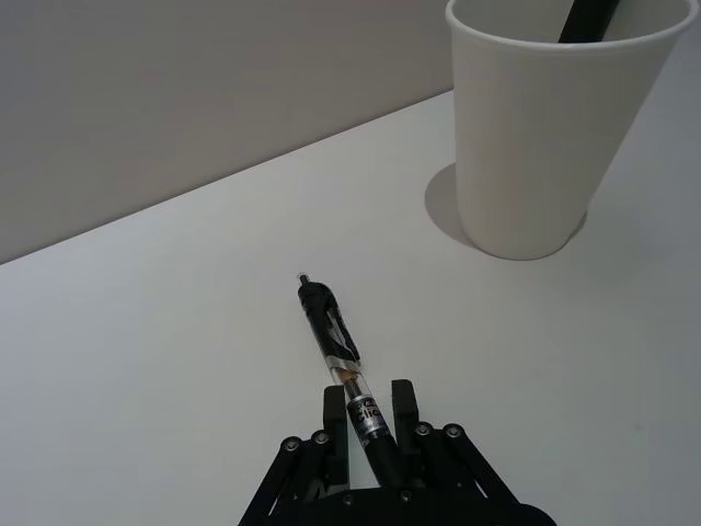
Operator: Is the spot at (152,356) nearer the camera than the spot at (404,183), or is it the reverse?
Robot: the spot at (152,356)
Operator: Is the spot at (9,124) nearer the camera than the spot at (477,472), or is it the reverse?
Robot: the spot at (477,472)
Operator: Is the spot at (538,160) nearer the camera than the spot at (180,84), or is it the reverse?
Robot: the spot at (538,160)
